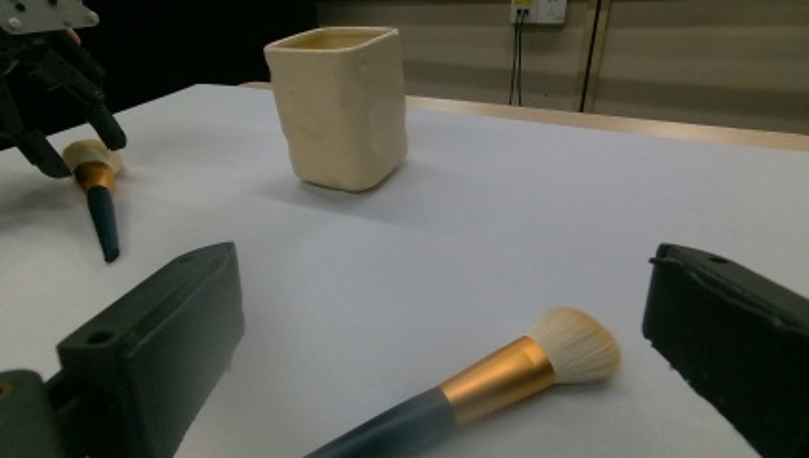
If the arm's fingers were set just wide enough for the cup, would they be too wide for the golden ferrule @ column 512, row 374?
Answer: yes
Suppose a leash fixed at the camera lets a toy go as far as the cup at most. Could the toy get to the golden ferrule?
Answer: yes
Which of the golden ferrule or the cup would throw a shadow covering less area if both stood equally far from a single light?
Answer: the golden ferrule
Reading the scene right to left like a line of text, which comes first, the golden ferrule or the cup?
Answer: the golden ferrule
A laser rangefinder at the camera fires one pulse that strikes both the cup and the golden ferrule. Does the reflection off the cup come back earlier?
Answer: no
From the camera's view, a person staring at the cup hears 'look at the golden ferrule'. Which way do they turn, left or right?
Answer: right
